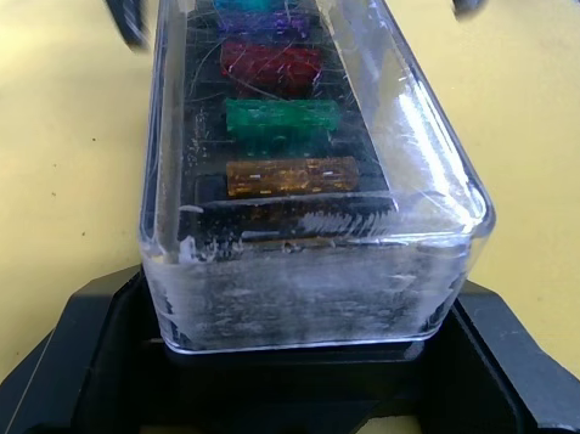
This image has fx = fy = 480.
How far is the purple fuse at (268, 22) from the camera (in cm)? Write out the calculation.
Real span ≈ 1.8 cm
Endpoints: (219, 19), (309, 25)
Apparent span = sqrt((309 - 219)^2 + (25 - 19)^2) = 90 px
Distance = focal length * real span / apparent span = 480 * 1.8 / 90 = 9.6 cm
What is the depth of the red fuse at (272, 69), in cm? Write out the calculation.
Real span ≈ 1.7 cm
Endpoints: (221, 65), (319, 74)
Apparent span = sqrt((319 - 221)^2 + (74 - 65)^2) = 98 px
Distance = focal length * real span / apparent span = 480 * 1.7 / 98 = 8.3 cm
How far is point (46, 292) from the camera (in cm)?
10.1
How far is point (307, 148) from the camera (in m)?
0.07
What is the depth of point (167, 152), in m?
0.07
